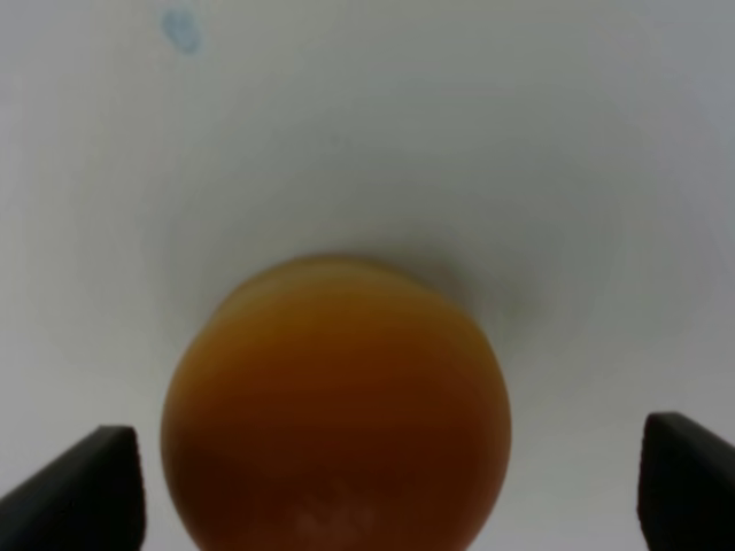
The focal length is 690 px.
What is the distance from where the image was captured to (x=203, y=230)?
0.495ft

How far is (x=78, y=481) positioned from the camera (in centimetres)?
9.8

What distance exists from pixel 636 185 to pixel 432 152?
4.8 cm

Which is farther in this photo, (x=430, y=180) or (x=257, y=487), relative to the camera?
(x=430, y=180)

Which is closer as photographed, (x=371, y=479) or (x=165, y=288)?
(x=371, y=479)

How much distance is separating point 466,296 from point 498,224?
0.019 metres

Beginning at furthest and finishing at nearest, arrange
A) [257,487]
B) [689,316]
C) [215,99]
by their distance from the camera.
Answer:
[689,316]
[215,99]
[257,487]

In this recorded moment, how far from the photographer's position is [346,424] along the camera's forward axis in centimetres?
12.0

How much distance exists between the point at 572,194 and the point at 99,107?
0.102m

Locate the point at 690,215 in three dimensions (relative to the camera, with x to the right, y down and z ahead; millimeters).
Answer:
(75, -15, 162)

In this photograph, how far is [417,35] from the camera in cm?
14.0

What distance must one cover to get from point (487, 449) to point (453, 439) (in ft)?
0.037

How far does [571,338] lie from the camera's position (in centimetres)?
17.1

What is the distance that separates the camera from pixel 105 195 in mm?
146

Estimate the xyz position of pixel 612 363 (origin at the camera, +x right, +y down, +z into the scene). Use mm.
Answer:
(62, 21, 175)

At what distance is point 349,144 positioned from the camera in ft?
0.483

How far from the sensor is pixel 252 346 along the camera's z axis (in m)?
0.127

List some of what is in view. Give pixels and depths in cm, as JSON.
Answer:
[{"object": "peach", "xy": [335, 402], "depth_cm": 12.1}, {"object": "table", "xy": [459, 138], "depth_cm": 14.9}]
